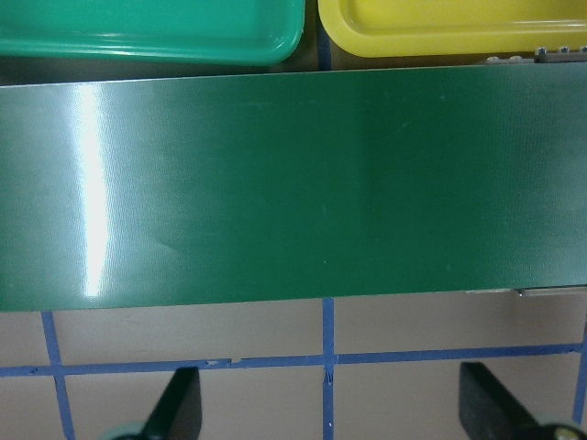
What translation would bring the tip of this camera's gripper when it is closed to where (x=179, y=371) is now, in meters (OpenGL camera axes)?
(-0.050, 0.008, 0.020)

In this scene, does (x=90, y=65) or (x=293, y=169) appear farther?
(x=90, y=65)

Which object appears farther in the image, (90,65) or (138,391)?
(138,391)

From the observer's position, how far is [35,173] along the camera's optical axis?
10.86 inches

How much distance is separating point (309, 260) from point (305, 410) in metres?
0.186

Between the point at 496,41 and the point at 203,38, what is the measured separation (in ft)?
0.688

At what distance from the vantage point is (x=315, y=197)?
282 mm

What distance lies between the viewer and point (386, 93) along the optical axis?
0.267 meters

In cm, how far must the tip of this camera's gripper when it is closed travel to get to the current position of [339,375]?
24.9

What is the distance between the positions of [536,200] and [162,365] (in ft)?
1.091

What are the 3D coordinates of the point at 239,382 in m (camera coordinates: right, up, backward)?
(-0.051, -0.150, -0.392)

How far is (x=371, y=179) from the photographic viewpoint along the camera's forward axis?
28.0 centimetres

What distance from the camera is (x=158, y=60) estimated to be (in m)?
0.302

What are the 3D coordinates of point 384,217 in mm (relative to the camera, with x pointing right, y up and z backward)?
(60, 2, -285)

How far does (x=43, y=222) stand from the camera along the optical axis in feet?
0.929

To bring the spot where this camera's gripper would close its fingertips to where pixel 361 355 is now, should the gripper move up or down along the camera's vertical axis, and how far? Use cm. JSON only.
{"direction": "down", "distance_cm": 6.5}

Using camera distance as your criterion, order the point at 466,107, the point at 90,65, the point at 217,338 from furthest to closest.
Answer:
the point at 217,338
the point at 90,65
the point at 466,107

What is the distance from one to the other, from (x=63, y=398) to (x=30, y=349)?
0.055m

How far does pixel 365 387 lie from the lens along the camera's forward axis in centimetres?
39.6

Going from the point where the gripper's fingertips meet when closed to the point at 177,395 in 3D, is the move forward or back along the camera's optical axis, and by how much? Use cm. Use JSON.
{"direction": "back", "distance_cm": 3.6}

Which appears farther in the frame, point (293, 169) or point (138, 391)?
point (138, 391)

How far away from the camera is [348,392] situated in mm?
397

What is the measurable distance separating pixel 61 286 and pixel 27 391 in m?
0.173

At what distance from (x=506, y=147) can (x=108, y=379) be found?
1.249 feet

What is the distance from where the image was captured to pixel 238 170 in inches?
10.91

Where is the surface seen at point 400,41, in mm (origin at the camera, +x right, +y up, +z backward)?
(73, 124, -297)

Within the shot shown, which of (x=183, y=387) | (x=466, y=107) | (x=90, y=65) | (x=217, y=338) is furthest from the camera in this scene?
(x=217, y=338)
